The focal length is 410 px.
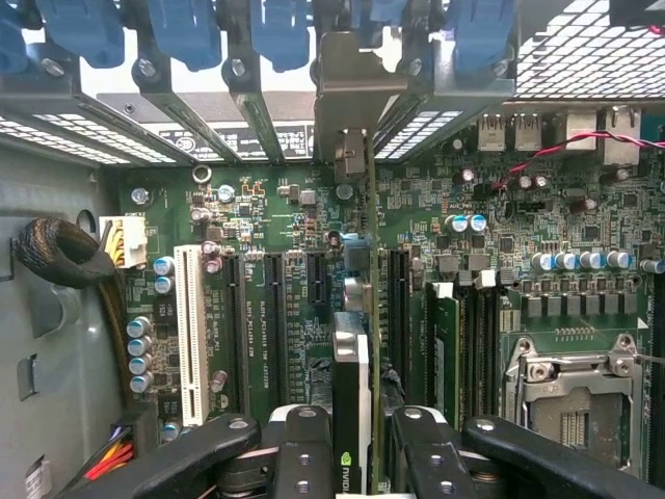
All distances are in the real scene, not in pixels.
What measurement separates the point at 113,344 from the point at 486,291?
0.185 m

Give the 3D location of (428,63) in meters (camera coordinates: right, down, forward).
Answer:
(0.023, -0.045, 0.095)

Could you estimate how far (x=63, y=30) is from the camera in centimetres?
8.0

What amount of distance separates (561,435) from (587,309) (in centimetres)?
6.9

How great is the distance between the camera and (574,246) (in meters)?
0.212

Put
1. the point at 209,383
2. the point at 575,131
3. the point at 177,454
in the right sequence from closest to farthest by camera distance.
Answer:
the point at 177,454 → the point at 575,131 → the point at 209,383

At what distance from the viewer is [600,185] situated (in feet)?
0.693

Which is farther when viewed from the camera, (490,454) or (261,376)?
(261,376)

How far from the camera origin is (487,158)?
20.5 centimetres

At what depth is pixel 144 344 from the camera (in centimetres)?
19.9

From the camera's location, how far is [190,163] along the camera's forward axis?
194mm

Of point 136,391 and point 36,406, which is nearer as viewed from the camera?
point 36,406

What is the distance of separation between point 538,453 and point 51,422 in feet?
0.553

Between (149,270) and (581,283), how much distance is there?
221mm

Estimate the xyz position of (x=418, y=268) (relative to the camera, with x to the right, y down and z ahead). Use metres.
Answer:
(0.044, 0.007, 0.208)

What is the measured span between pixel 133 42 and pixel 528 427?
0.780 feet

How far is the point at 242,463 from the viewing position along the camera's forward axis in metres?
0.090

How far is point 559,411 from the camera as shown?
216 mm

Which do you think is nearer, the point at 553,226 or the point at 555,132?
the point at 555,132

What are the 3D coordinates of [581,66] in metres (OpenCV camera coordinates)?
(0.082, -0.062, 0.133)

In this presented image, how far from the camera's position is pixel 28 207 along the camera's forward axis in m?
0.146

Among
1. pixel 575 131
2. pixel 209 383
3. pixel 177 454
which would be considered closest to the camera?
pixel 177 454
